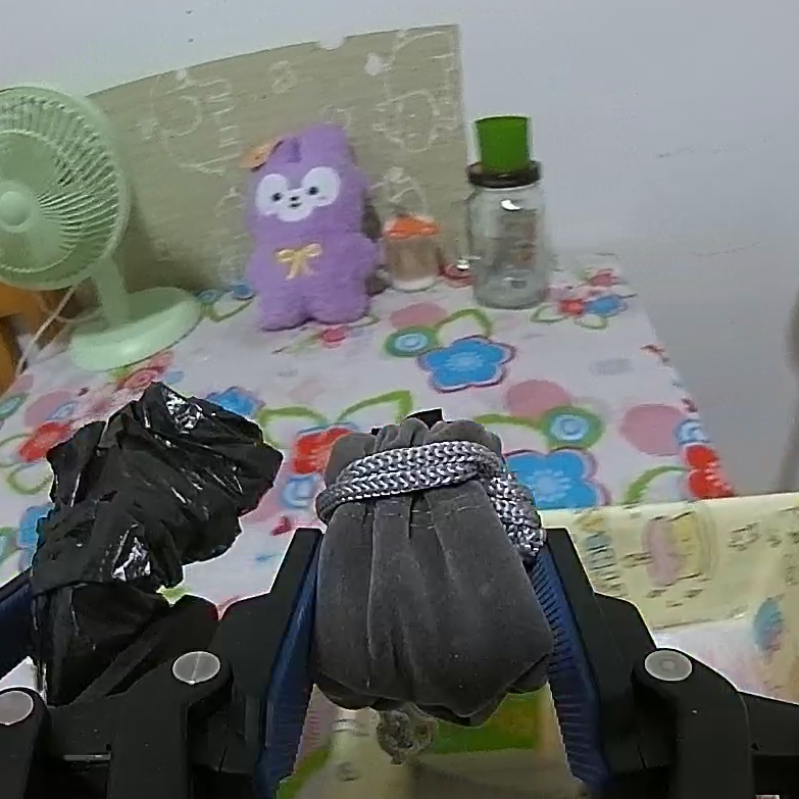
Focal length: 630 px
The purple plush less wide than 5 cm? Reply YES or NO.
NO
Given the grey velvet drawstring pouch and the purple plush, return the one farther from the camera.
the purple plush
